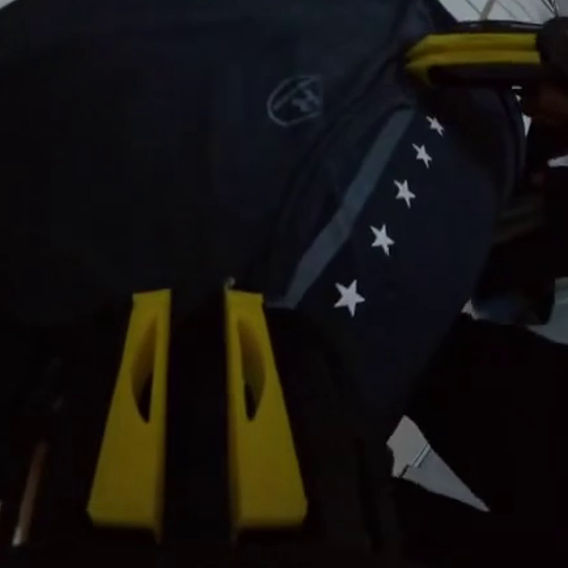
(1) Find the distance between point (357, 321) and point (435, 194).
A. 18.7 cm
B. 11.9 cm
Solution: B
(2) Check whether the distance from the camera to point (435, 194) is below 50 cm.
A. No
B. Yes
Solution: B
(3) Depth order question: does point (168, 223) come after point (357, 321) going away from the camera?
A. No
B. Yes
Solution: A
